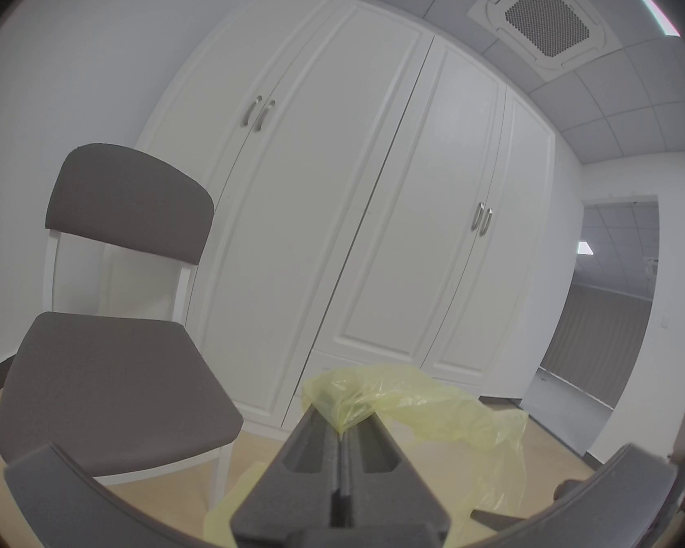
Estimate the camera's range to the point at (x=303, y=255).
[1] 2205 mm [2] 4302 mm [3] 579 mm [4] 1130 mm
[3]
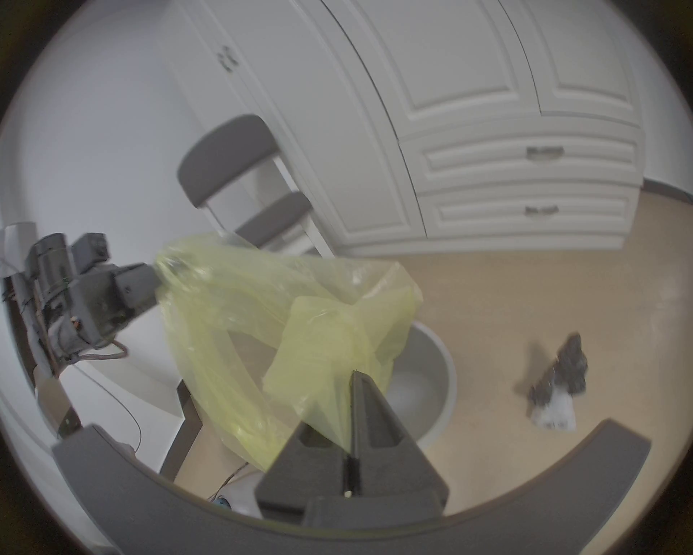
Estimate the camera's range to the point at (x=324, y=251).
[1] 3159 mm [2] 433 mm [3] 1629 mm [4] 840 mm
[2]
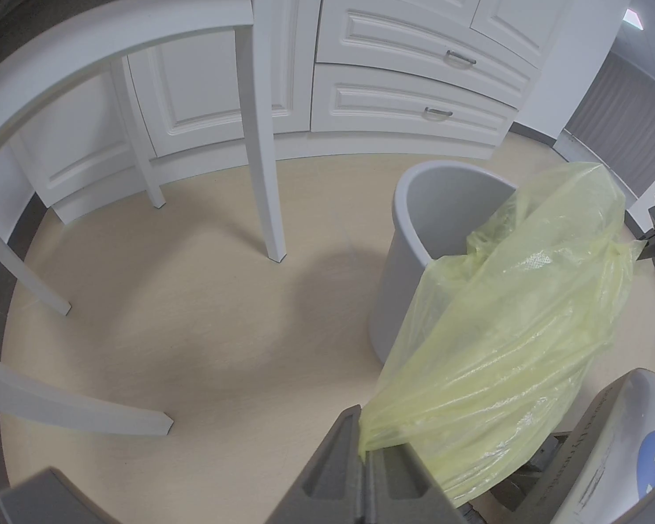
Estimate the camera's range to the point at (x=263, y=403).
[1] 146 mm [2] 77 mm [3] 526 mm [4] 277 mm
[4]
